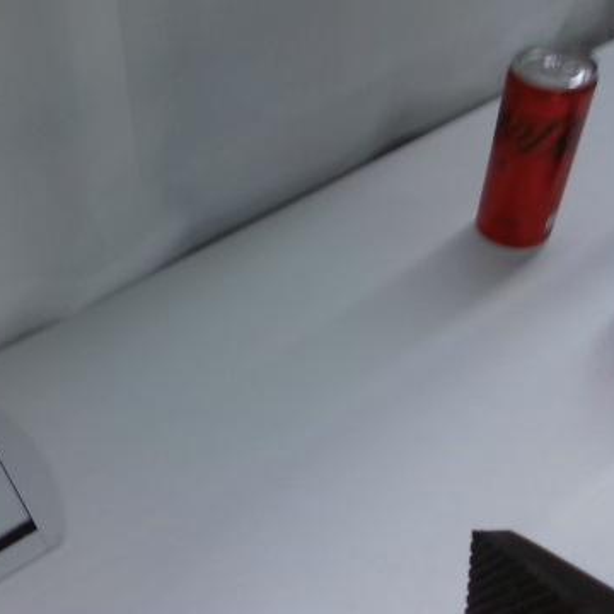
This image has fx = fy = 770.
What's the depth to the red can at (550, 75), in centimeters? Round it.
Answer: 47 centimeters
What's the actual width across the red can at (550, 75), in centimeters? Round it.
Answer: 5 centimeters
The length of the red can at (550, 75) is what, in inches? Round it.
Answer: 5 inches
